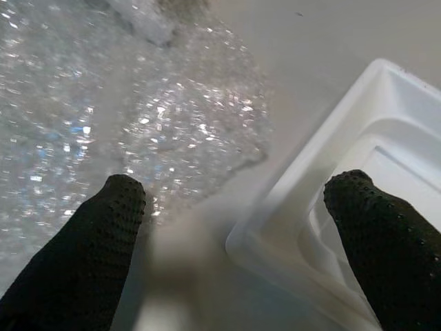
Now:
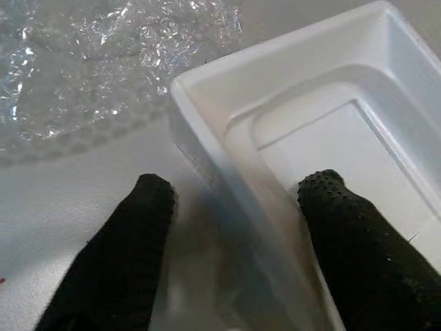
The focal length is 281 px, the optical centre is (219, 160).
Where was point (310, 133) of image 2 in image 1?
hidden
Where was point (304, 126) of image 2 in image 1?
hidden
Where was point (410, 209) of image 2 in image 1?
out of view
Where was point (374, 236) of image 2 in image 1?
on the gripper
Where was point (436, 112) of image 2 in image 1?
out of view
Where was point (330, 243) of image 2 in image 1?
on the gripper
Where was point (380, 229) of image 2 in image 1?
on the gripper
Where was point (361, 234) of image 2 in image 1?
on the gripper
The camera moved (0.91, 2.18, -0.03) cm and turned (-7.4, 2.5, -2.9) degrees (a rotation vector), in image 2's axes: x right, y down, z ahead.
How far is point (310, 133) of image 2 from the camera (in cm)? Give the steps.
Match in image 1: hidden, so can't triangulate
Depth by eye ≈ 13.0 cm
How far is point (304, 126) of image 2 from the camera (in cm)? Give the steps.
Match in image 1: hidden, so can't triangulate
Depth by eye ≈ 13.0 cm
